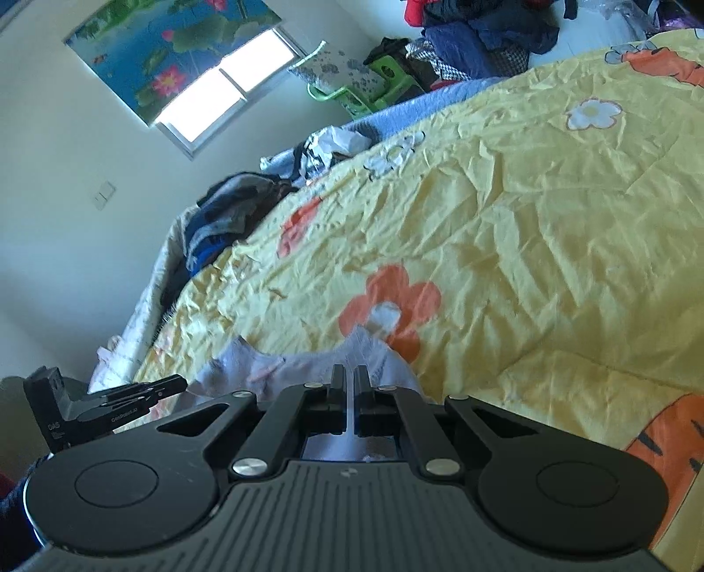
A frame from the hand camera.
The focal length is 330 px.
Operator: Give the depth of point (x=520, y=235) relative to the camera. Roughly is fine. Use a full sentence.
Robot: The distance from the camera to point (x=520, y=235) is 20 centimeters.
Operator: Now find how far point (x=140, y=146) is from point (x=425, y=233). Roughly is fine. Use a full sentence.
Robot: The segment joining point (x=425, y=233) and point (x=140, y=146) has a length of 217 centimeters.
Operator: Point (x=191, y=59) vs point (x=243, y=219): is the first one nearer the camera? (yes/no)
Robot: no
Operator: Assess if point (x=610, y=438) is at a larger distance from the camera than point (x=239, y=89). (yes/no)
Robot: no
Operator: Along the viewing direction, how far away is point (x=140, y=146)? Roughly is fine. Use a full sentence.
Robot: From the look of it, point (x=140, y=146) is 166 centimeters from the camera.
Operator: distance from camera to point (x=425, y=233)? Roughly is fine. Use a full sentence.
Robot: Point (x=425, y=233) lies at roughly 27 centimeters from the camera.
